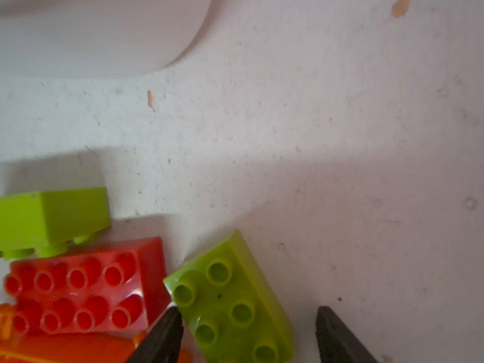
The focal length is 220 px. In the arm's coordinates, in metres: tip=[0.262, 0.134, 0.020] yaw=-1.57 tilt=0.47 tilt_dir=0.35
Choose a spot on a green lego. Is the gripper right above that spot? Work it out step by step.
Green lego: at (9, 226)
Going straight down, the gripper lands at: (243, 319)
Error right in the picture ≈ -0.084 m
Error up in the picture ≈ 0.039 m
Picture right, in the arm's axes = (cos(yaw), sin(yaw)) = (cos(-1.57), sin(-1.57)) = (0.001, -1.000)
Picture up, in the arm's axes = (-sin(yaw), cos(yaw)) = (1.000, 0.001)
Move = error right · picture right + error up · picture up = -0.084 · (0.001, -1.000) + 0.039 · (1.000, 0.001) = (0.039, 0.084) m
New position = tip + move = (0.262, 0.134) + (0.039, 0.084) = (0.301, 0.218) m
Distance to move = √(0.039² + 0.084²) = 0.093 m
Lined up (within 0.02 m)? 0.093 ≥ 0.02, so no
